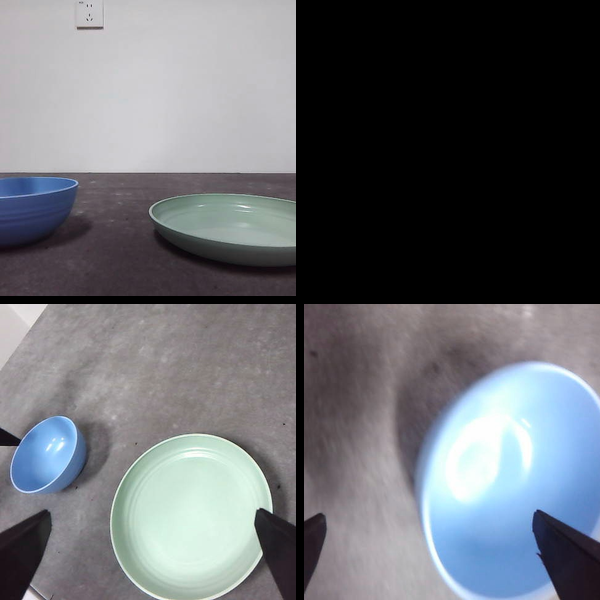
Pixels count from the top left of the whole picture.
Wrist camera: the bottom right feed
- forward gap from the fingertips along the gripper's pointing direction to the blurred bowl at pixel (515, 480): 9.2 cm
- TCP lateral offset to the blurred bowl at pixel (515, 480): Right by 6.5 cm
